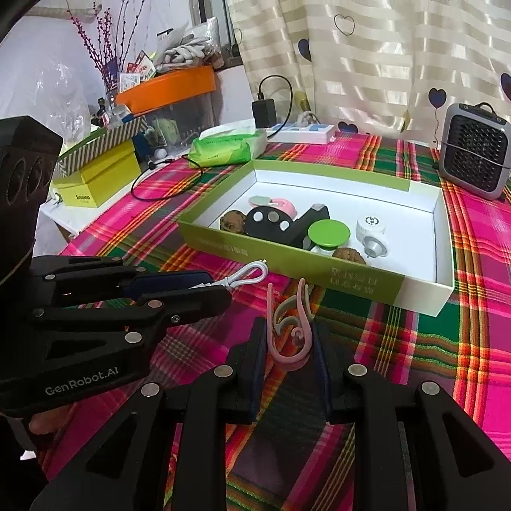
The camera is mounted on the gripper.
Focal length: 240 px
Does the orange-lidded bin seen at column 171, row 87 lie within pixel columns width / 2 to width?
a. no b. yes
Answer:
a
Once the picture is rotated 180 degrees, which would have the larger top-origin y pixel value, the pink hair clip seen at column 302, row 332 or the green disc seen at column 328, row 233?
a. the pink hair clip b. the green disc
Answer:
b
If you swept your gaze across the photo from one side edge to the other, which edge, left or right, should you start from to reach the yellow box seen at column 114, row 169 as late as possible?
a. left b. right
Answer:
b
